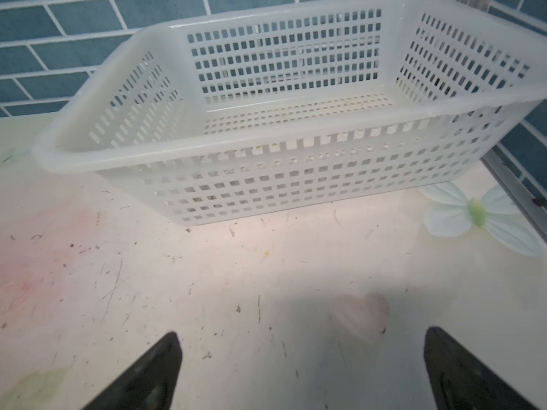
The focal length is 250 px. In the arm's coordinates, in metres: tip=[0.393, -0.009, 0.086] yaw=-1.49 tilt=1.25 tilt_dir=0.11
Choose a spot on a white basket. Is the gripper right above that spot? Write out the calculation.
White basket: pixel (250, 112)
Going straight down, the gripper lands at: (307, 385)
Gap right in the picture: about -0.070 m
Gap up in the picture: about 0.301 m
Picture right, in the arm's axes = (cos(yaw), sin(yaw)) = (cos(-1.49), sin(-1.49)) = (0.081, -0.997)
Picture up, in the arm's axes = (-sin(yaw), cos(yaw)) = (0.997, 0.081)
Move = gap right * picture right + gap up * picture up = -0.070 * (0.081, -0.997) + 0.301 * (0.997, 0.081) = (0.294, 0.094) m
New position = tip + move = (0.393, -0.009) + (0.294, 0.094) = (0.687, 0.085) m
Length of the move = sqrt(0.294^2 + 0.094^2) = 0.309 m
Lined up (within 0.02 m)? 0.309 >= 0.02, so no
